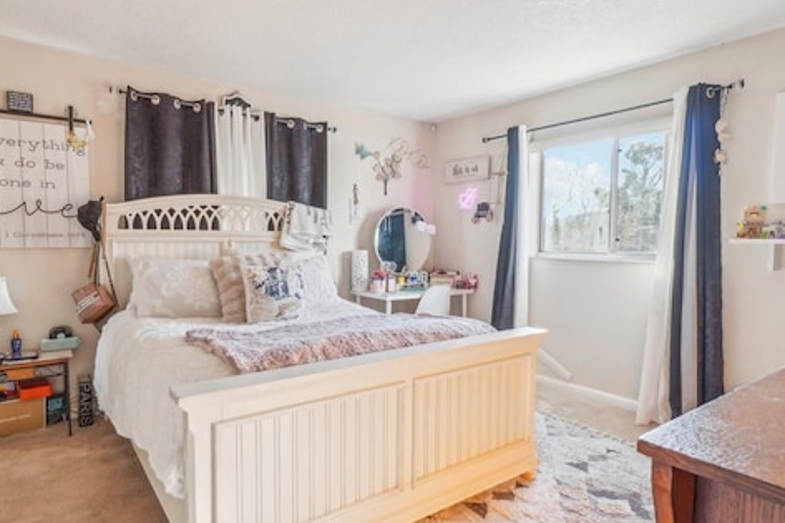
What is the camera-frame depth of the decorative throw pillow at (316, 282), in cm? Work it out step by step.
Opposite edges: (311, 256), (323, 303)
Actual size across the line of sight ≈ 32.9 cm
Apparent size = √((323 − 311)² + (303 − 256)²) = 49 px
Focal length ≈ 470 px
Distance = focal length × actual size ÷ apparent size = 470 × 32.9 ÷ 49 = 315.6 cm
